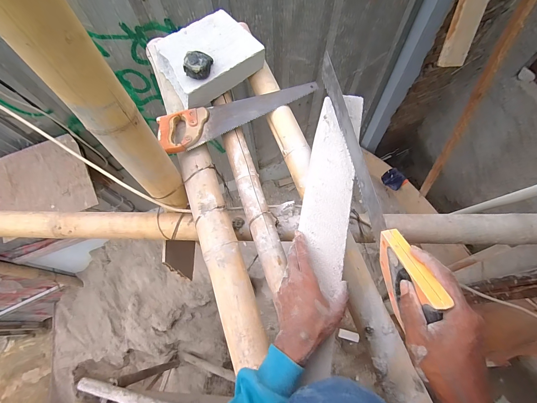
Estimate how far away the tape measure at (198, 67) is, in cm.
70.7
